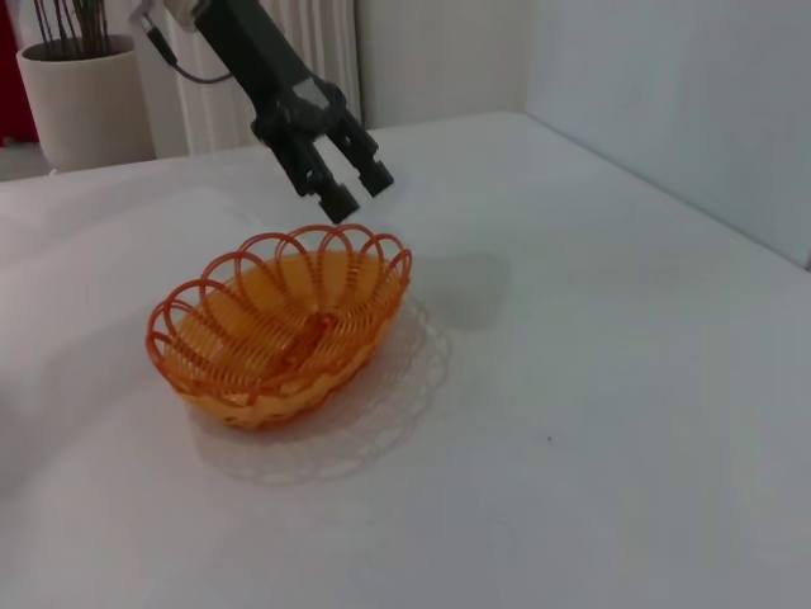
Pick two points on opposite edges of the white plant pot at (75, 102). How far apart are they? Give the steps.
Physical size ≈ 27.0 cm
Edge pixels: (33, 114), (141, 92)
Size in the image = √((141 − 33)² + (114 − 92)²) = 110 px
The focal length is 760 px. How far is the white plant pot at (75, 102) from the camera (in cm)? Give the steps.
Distance = focal length × physical size ÷ size in the image = 760 × 27.0 ÷ 110 = 186.5 cm
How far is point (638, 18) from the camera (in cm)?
65.1
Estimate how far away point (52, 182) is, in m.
0.72
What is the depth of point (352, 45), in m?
1.96
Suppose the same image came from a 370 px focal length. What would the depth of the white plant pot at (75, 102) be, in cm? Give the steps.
Distance = focal length × physical size ÷ size in the image = 370 × 27.0 ÷ 110 = 90.8 cm
